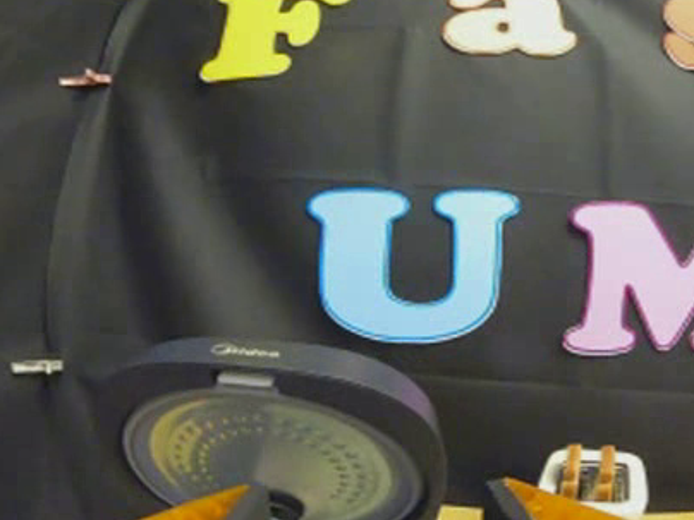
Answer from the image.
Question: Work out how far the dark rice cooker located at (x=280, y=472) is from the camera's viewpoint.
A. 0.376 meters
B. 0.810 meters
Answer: A

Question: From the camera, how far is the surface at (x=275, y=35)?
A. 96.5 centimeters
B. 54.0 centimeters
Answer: A

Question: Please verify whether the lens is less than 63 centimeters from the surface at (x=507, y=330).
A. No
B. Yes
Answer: A

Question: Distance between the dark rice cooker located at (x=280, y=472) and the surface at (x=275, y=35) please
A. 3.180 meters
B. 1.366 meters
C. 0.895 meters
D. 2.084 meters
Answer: C

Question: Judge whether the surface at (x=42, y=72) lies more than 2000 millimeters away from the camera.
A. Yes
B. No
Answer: B

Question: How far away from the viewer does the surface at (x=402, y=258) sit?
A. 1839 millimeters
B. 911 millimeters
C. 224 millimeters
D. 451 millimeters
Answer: B

